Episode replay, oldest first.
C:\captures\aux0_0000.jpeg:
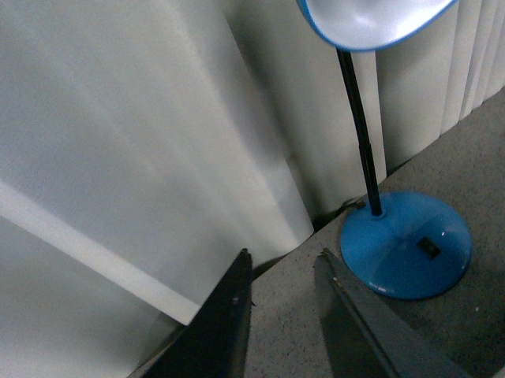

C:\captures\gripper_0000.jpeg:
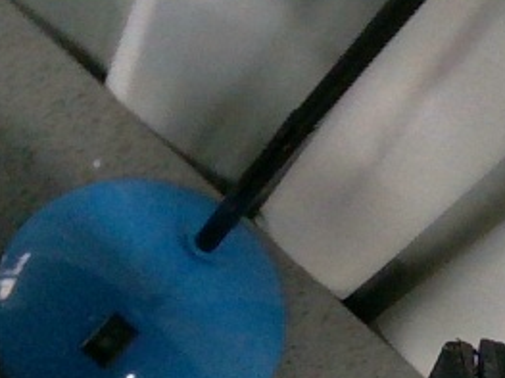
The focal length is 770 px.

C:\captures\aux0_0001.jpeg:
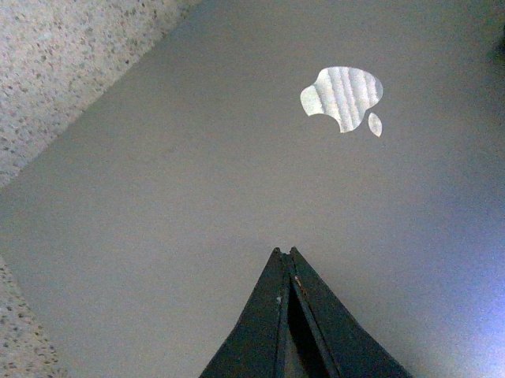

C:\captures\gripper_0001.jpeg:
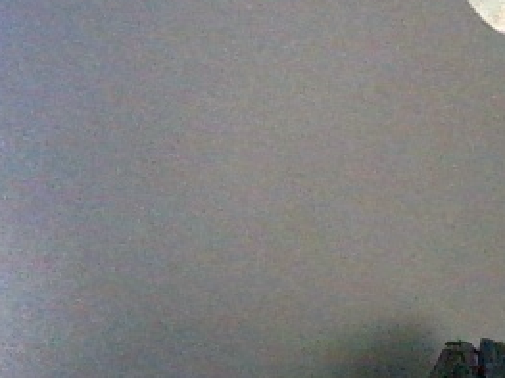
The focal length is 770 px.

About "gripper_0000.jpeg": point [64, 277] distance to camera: 38 centimetres
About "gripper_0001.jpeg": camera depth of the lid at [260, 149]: 10 centimetres
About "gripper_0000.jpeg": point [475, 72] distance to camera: 29 centimetres
